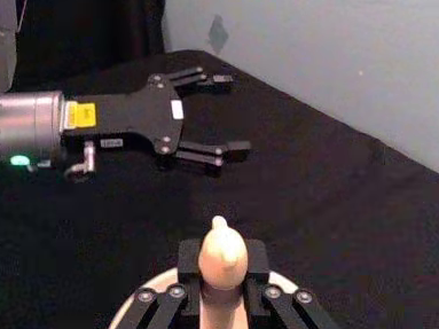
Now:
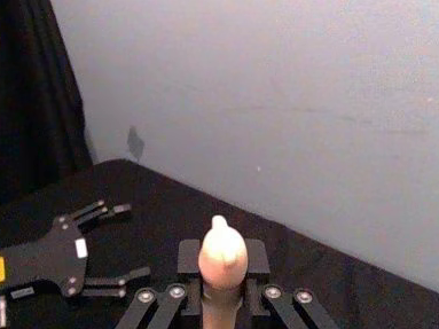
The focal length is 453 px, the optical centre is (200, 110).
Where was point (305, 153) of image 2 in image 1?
[427, 59]
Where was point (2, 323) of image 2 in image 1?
[90, 168]
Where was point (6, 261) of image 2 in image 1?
[97, 108]
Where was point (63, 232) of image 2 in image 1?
[158, 90]
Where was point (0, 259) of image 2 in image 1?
[91, 105]
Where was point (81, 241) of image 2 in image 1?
[178, 103]
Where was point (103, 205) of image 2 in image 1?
[202, 72]
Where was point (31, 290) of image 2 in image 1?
[121, 142]
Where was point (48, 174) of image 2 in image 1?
[120, 56]
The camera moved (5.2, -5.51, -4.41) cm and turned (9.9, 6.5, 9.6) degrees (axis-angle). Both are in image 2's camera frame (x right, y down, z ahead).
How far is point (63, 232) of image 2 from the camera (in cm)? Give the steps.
In image 1: (158, 90)
Lens distortion: small
Corrected for the turn = (158, 90) rotated by (-9.9, -6.5, -9.6) degrees = (109, 181)
Shift in y = 181 − 232 = -51 px
Pixels from centre = 181 − 110 = 71 px
Depth = (focal length × move down − pixels from centre × move ahead) ÷ shift = (453 × (-5.51) − 71 × (-4.41)) ÷ (-51) = (-2496.03 − (-313.11)) ÷ (-51) = -2182.92 ÷ (-51) = 42.8 cm
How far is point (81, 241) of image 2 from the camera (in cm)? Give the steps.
In image 1: (178, 103)
Lens distortion: small
Corrected for the turn = (178, 103) rotated by (-9.9, -6.5, -9.6) degrees = (131, 190)
Shift in y = 190 − 241 = -51 px
Pixels from centre = 190 − 110 = 80 px
Depth = (focal length × move down − pixels from centre × move ahead) ÷ shift = (453 × (-5.51) − 80 × (-4.41)) ÷ (-51) = (-2496.03 − (-352.8)) ÷ (-51) = -2143.23 ÷ (-51) = 42.0 cm
